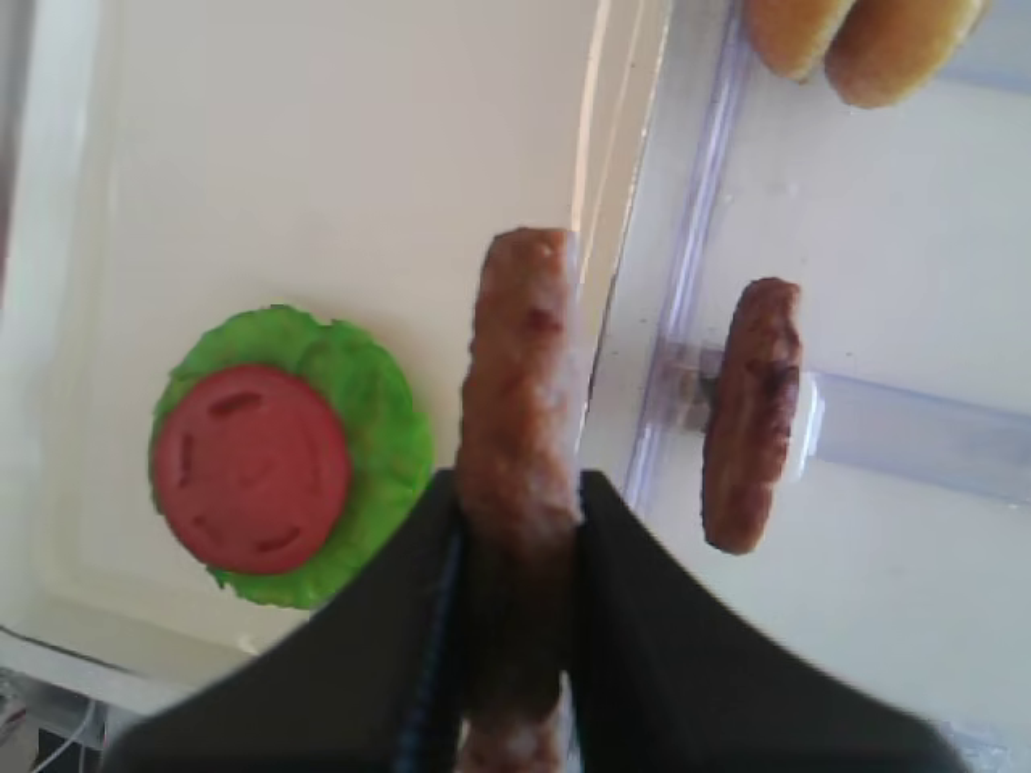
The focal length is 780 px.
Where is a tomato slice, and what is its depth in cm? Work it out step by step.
Pixel: (252, 462)
Edges: (186, 546), (319, 397)
Size in pixels = √((319 - 186)² + (546 - 397)²) = 200 px
Real size ≈ 8.3 cm
Distance = focal length · real size / size in pixels = 780 · 8.3 / 200 = 32.4 cm
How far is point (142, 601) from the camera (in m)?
0.364
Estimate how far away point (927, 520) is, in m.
0.305
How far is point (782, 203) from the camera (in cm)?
30.3
